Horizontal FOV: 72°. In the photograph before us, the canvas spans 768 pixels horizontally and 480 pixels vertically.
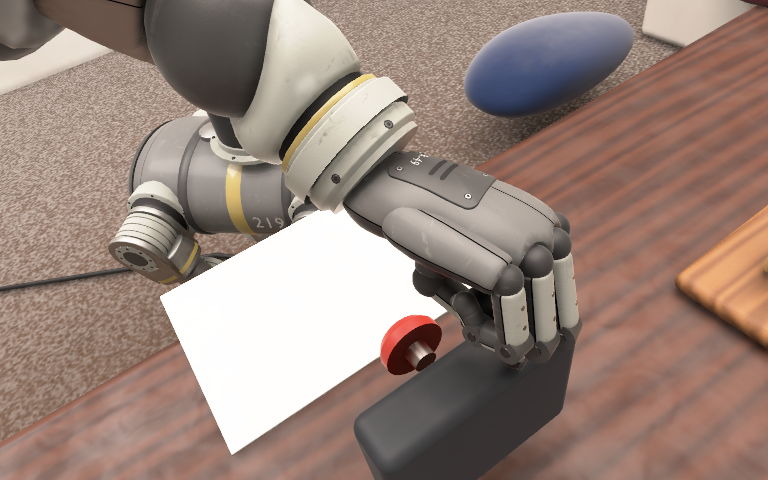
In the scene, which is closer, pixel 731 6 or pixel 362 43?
pixel 731 6

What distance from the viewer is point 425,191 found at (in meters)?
0.210

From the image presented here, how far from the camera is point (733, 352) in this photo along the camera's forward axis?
1.325ft

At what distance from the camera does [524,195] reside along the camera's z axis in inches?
8.79

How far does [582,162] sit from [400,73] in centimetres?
176.1

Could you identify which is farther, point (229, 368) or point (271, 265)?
point (271, 265)

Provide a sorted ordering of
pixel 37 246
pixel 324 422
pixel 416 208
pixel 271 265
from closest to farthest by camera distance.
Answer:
pixel 416 208 → pixel 324 422 → pixel 271 265 → pixel 37 246

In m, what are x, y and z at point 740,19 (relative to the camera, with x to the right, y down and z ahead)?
(0.497, -0.307, 0.737)

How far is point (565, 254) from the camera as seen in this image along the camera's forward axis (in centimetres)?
21.4

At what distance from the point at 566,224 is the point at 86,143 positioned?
2.423 m

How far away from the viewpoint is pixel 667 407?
383 millimetres

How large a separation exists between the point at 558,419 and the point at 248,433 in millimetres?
237

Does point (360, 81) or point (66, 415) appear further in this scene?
point (66, 415)

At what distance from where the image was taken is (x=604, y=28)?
1583mm

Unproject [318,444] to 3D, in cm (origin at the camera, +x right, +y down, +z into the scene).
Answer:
(-5.0, 15.6, 40.3)

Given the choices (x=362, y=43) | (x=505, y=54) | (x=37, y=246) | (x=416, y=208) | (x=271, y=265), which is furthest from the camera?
(x=362, y=43)

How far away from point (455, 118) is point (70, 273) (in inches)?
54.81

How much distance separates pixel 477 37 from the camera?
2341 mm

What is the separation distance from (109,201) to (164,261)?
1.145 meters

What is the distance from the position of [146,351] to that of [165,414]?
1.074m

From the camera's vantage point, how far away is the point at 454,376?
271mm

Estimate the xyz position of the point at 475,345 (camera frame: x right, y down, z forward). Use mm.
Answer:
(38, 44, 222)

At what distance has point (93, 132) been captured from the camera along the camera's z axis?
2.273 m
